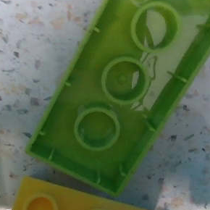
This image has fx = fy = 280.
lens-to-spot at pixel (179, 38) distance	8 centimeters.
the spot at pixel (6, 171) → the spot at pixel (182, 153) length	6 centimeters.
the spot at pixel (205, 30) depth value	8 centimeters.
